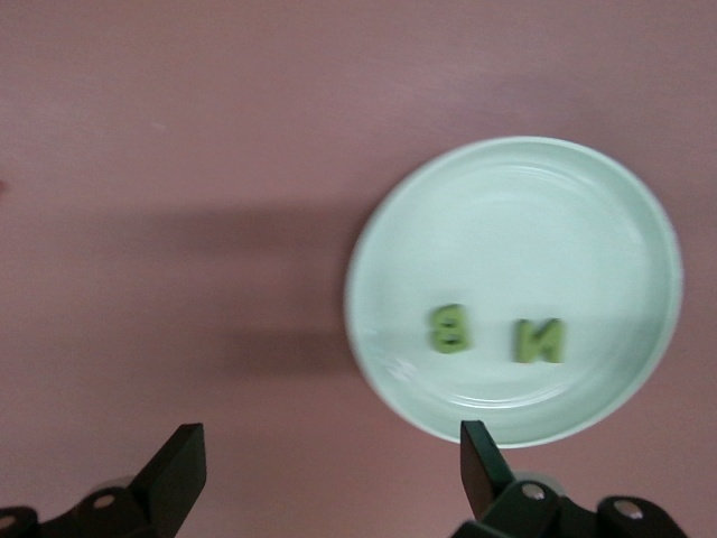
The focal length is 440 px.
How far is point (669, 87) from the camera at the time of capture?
25.1cm

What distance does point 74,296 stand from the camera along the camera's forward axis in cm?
29.2

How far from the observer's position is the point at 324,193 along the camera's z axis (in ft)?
0.890

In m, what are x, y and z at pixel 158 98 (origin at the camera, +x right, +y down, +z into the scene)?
(-0.122, -0.104, 0.260)

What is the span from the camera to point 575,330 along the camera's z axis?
283 mm

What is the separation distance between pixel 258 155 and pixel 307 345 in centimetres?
12.9

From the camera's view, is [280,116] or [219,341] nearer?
[280,116]

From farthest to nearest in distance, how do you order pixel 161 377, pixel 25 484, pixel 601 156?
pixel 25 484 > pixel 161 377 > pixel 601 156

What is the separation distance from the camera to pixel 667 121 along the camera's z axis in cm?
25.6

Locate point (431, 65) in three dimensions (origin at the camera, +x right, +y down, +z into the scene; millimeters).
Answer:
(41, -120, 252)

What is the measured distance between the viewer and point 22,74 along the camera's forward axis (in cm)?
25.8

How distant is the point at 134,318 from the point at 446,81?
0.254 meters

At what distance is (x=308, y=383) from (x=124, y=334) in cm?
13.1

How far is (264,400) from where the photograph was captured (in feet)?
1.008

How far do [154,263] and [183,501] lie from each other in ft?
0.630

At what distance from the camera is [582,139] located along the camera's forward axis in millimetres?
260

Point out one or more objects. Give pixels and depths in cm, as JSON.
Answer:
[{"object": "green plate", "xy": [504, 223], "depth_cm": 26.9}]

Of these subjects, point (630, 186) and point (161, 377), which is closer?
point (630, 186)
